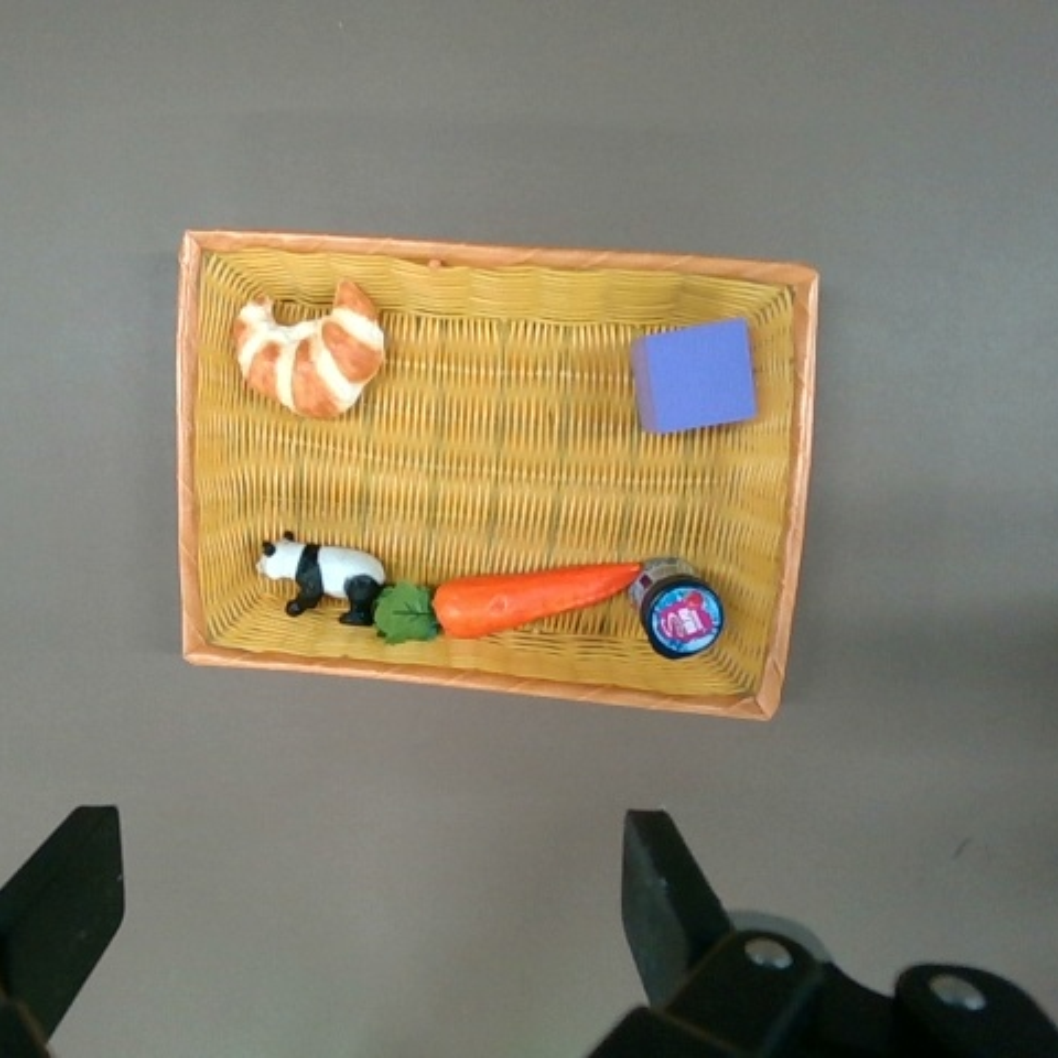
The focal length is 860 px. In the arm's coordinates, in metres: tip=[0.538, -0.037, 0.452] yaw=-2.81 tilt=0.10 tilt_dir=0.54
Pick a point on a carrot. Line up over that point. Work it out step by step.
Carrot: at (490, 605)
Going straight down, the gripper lands at: (474, 556)
Error right in the image ≈ 0.012 m
Error up in the image ≈ -0.029 m
Image right, in the arm's axes = (cos(yaw), sin(yaw)) = (cos(-2.81), sin(-2.81)) = (-0.946, -0.326)
Image up, in the arm's axes = (-sin(yaw), cos(yaw)) = (0.326, -0.946)
Move = error right × image right + error up × image up = 0.012 × (-0.946, -0.326) + (-0.029) × (0.326, -0.946) = (-0.021, 0.024) m
New position = tip + move = (0.538, -0.037) + (-0.021, 0.024) = (0.517, -0.013) m
Length of the move = √((-0.021)² + 0.024²) = 0.032 m
Lined up already (within 0.02 m)? 0.032 ≥ 0.02, so no
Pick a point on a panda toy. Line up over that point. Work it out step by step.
Panda toy: at (347, 574)
Going straight down, the gripper lands at: (474, 556)
Error right in the image ≈ -0.086 m
Error up in the image ≈ -0.008 m
Image right, in the arm's axes = (cos(yaw), sin(yaw)) = (cos(-2.81), sin(-2.81)) = (-0.946, -0.326)
Image up, in the arm's axes = (-sin(yaw), cos(yaw)) = (0.326, -0.946)
Move = error right × image right + error up × image up = -0.086 × (-0.946, -0.326) + (-0.008) × (0.326, -0.946) = (0.079, 0.036) m
New position = tip + move = (0.538, -0.037) + (0.079, 0.036) = (0.617, -0.001) m
Length of the move = √(0.079² + 0.036²) = 0.087 m
Lined up already (within 0.02 m)? 0.087 ≥ 0.02, so no
